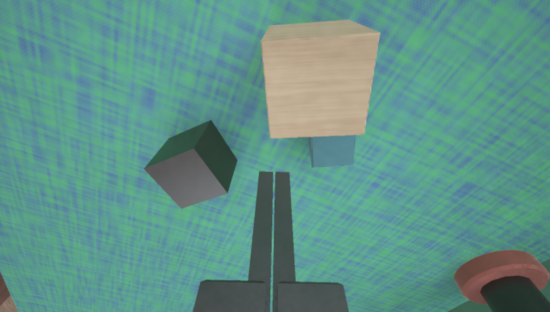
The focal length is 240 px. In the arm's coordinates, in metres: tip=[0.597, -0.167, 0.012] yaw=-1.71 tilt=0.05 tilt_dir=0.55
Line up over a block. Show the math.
Block: pixel (318, 78)
Spot straight below the gripper: (280, 97)
Error right in the picture ≈ 0.018 m
Error up in the picture ≈ 0.034 m
Picture right, in the arm's axes = (cos(yaw), sin(yaw)) = (cos(-1.71), sin(-1.71)) = (-0.139, -0.990)
Picture up, in the arm's axes = (-sin(yaw), cos(yaw)) = (0.990, -0.139)
Move = error right · picture right + error up · picture up = 0.018 · (-0.139, -0.990) + 0.034 · (0.990, -0.139) = (0.031, -0.023) m
Target = tip + move = (0.597, -0.167) + (0.031, -0.023) = (0.628, -0.190) m
Distance to move = √(0.031² + (-0.023)²) = 0.039 m
Lined up before moving (within 0.02 m)? 0.039 ≥ 0.02, so no
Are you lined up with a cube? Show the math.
Cube: pixel (332, 151)
Spot straight below the gripper: (280, 97)
Error right in the picture ≈ 0.039 m
Error up in the picture ≈ -0.027 m
Picture right, in the arm's axes = (cos(yaw), sin(yaw)) = (cos(-1.71), sin(-1.71)) = (-0.139, -0.990)
Picture up, in the arm's axes = (-sin(yaw), cos(yaw)) = (0.990, -0.139)
Move = error right · picture right + error up · picture up = 0.039 · (-0.139, -0.990) + (-0.027) · (0.990, -0.139) = (-0.032, -0.035) m
Target = tip + move = (0.597, -0.167) + (-0.032, -0.035) = (0.565, -0.202) m
Distance to move = √((-0.032)² + (-0.035)²) = 0.047 m
Lined up (within 0.02 m)? 0.047 ≥ 0.02, so no
